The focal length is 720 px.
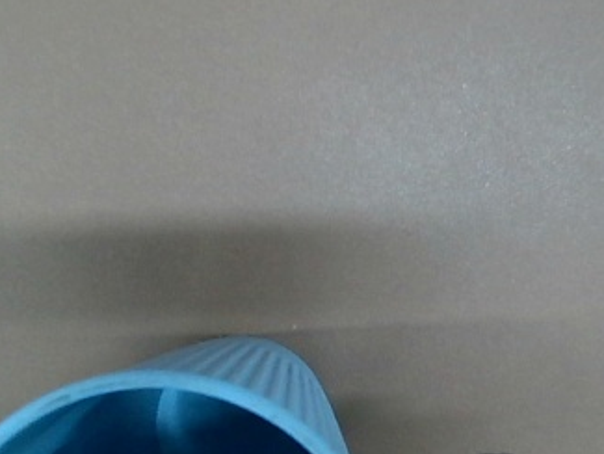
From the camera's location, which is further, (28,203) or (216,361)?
(28,203)

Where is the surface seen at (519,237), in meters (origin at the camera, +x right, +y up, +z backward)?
(0.068, -0.003, -0.219)

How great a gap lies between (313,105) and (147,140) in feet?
0.169

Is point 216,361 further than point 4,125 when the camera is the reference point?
No

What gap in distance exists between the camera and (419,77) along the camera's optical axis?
21.8 cm

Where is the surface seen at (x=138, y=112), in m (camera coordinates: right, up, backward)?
(-0.049, 0.035, -0.224)

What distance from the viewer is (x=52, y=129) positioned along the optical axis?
226 millimetres

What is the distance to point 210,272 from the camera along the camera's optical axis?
226 mm

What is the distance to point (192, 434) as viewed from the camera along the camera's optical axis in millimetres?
225

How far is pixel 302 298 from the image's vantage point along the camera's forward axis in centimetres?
22.4

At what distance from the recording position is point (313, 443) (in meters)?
0.119

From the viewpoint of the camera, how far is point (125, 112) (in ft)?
0.737

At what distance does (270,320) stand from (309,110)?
0.216 ft

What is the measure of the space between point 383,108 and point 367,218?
0.034 metres

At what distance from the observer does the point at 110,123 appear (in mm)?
225

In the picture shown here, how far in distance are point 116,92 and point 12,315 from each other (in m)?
0.076

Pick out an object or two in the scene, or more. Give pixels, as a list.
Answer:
- cup [238,413]

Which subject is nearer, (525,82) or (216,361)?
(216,361)
